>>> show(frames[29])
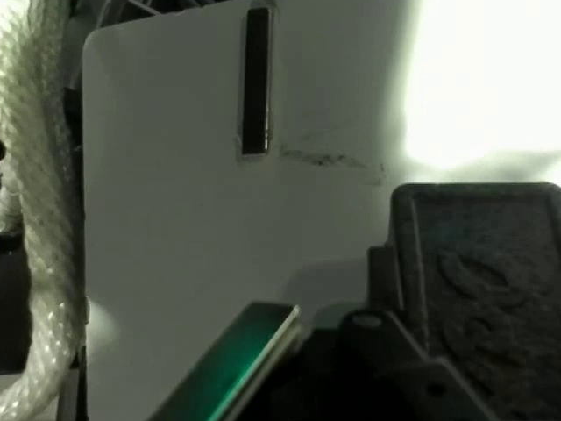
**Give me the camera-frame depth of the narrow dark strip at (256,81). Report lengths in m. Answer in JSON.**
{"estimate_m": 0.251}

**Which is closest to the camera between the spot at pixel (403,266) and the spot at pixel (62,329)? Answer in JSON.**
{"estimate": "spot at pixel (403,266)"}

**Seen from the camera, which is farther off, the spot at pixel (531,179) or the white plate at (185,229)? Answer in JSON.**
{"estimate": "white plate at (185,229)"}

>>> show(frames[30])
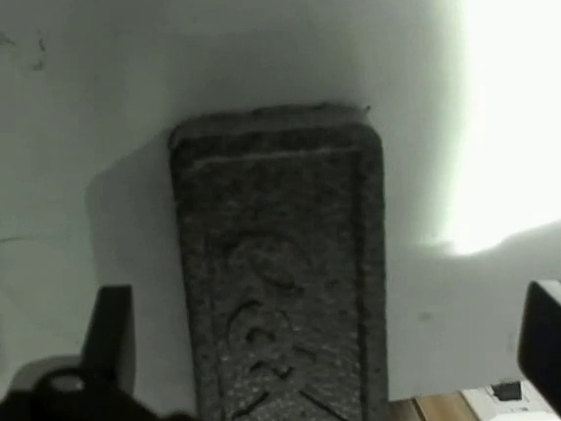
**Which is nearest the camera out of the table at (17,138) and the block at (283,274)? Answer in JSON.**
{"estimate": "block"}

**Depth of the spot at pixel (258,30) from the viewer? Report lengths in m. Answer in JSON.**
{"estimate_m": 0.190}

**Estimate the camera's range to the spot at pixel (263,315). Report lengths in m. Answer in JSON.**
{"estimate_m": 0.170}

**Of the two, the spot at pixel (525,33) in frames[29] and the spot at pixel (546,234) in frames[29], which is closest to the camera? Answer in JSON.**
{"estimate": "spot at pixel (546,234) in frames[29]"}

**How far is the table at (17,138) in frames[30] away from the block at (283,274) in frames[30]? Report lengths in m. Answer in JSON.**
{"estimate_m": 0.085}

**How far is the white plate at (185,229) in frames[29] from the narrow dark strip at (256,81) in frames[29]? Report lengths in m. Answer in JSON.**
{"estimate_m": 0.062}

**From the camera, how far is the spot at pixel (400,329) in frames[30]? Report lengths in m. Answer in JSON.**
{"estimate_m": 0.211}

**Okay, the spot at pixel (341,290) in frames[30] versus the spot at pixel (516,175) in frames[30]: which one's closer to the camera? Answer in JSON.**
{"estimate": "spot at pixel (341,290) in frames[30]"}

